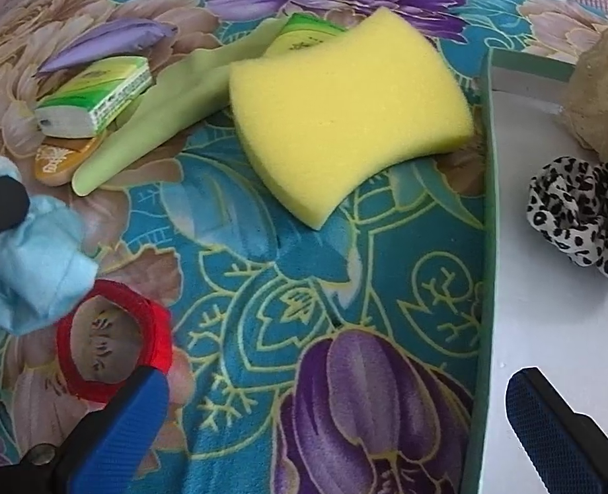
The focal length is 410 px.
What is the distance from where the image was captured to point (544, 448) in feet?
0.256

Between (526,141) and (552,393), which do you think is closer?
(552,393)

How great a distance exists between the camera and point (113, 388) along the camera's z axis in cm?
14.0

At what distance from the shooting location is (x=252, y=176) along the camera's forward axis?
192mm

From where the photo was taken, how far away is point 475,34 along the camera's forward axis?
0.233 m

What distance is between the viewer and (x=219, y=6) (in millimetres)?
275

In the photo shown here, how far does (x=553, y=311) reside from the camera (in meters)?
0.146

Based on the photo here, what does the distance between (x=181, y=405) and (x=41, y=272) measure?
0.075 meters

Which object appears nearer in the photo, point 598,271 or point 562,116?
point 598,271

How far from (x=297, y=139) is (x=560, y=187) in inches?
4.44

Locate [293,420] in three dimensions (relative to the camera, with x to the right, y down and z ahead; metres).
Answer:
(-0.005, 0.066, 0.145)

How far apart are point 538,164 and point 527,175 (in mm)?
11

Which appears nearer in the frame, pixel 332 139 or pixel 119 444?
pixel 119 444

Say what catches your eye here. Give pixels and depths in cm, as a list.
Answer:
- tissue pack (95, 104): 18.7 cm
- mask (29, 265): 11.5 cm
- purple packet (108, 38): 21.9 cm
- yellow sponge (349, 114): 15.6 cm
- red scrunchie (112, 345): 16.4 cm
- green cloth (167, 114): 19.7 cm

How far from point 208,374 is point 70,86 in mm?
183

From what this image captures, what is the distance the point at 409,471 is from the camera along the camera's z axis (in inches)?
5.12

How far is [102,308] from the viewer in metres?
0.173

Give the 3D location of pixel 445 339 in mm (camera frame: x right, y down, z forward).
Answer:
(56, 37, 151)
